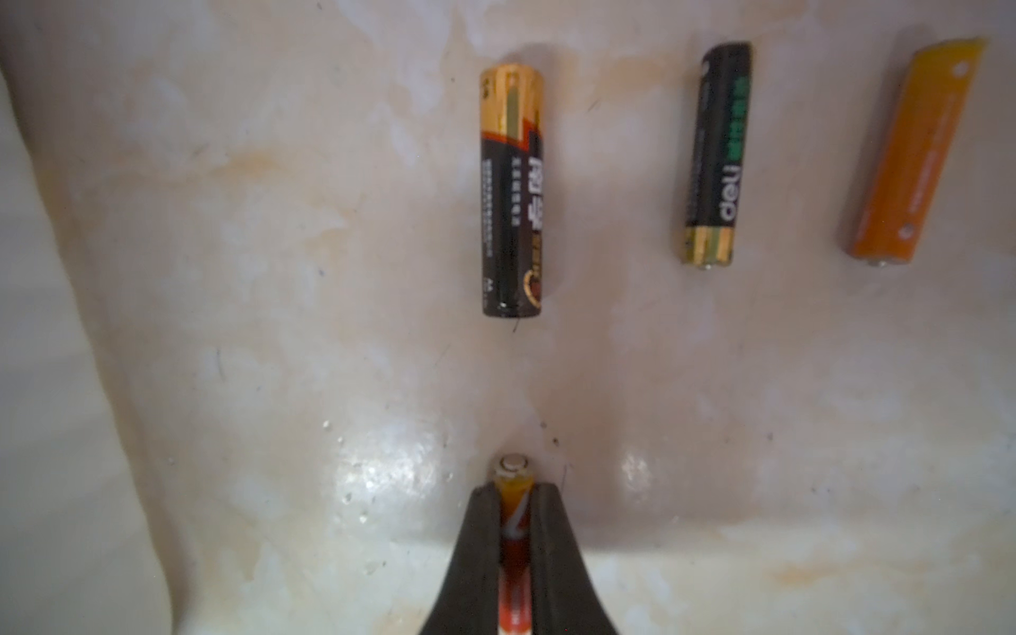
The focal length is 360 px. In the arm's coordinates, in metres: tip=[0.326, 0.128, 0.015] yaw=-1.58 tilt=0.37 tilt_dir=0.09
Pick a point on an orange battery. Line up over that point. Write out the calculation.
Orange battery: at (513, 519)
Spot straight below the gripper: (513, 516)
Gap right in the image ≈ 0.000 m
Gap up in the image ≈ 0.004 m
Image right, in the arm's axes = (cos(yaw), sin(yaw)) = (cos(-1.58), sin(-1.58)) = (-0.009, -1.000)
Image up, in the arm's axes = (-sin(yaw), cos(yaw)) = (1.000, -0.009)
Move = gap right × image right + gap up × image up = 0.000 × (-0.009, -1.000) + 0.004 × (1.000, -0.009) = (0.004, 0.000) m
New position = tip + move = (0.326, 0.128) + (0.004, 0.000) = (0.330, 0.128) m
Distance to move = √(0.004² + 0.000²) = 0.004 m
Lined up already (within 0.02 m)? 0.004 < 0.02, so yes
